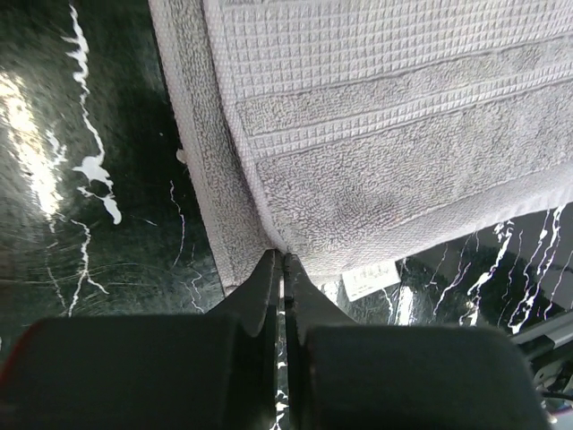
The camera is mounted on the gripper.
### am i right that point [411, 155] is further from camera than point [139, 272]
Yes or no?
yes

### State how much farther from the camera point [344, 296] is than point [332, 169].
0.042 m

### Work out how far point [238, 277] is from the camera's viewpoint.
0.160 m

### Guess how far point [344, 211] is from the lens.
0.163 m

